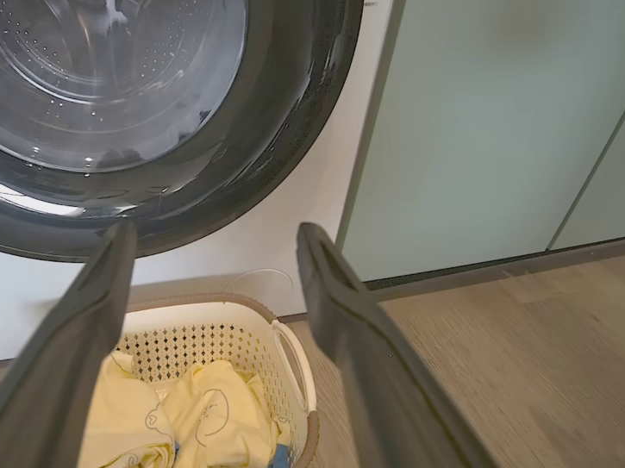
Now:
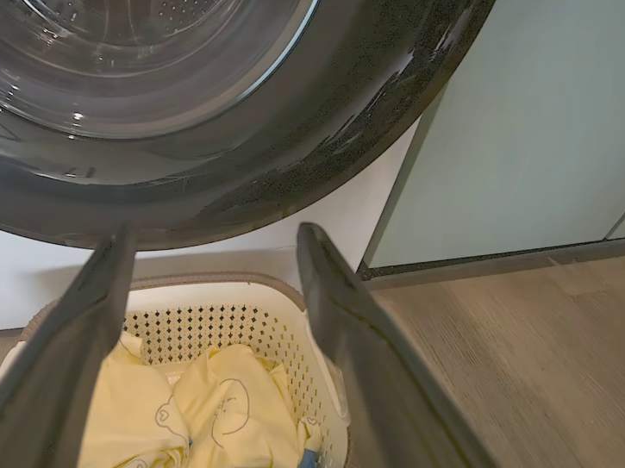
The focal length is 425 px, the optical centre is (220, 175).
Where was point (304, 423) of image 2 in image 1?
[276, 422]
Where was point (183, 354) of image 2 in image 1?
[171, 372]
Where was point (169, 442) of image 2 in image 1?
[157, 440]
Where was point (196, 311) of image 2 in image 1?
[180, 331]
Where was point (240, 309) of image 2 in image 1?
[218, 327]
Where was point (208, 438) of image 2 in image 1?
[192, 440]
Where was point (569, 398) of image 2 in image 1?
[522, 395]
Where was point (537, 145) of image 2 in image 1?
[464, 170]
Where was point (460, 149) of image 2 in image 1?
[397, 177]
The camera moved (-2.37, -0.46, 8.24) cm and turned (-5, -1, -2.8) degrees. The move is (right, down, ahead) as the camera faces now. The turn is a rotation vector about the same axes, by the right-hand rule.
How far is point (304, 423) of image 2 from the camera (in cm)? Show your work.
Same point in image 1: (276, 422)
Lens distortion: small
With the camera's turn undone = (276, 422) rotated by (5, 1, 2.8) degrees = (270, 378)
Shift in y = 378 - 423 = -45 px
Pixels from centre = 378 - 175 = 203 px
Depth = (focal length * move down - pixels from centre * move ahead) / shift = (425 * (-0.46) - 203 * 8.24) / (-45) = (-195.5 - 1672.72) / (-45) = -1868.22 / (-45) = 41.5 cm
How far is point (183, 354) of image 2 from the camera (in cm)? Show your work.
Same point in image 1: (171, 372)
Lens distortion: small
With the camera's turn undone = (171, 372) rotated by (5, 1, 2.8) degrees = (172, 326)
Shift in y = 326 - 354 = -28 px
Pixels from centre = 326 - 175 = 151 px
Depth = (focal length * move down - pixels from centre * move ahead) / shift = (425 * (-0.46) - 151 * 8.24) / (-28) = (-195.5 - 1244.24) / (-28) = -1439.74 / (-28) = 51.4 cm
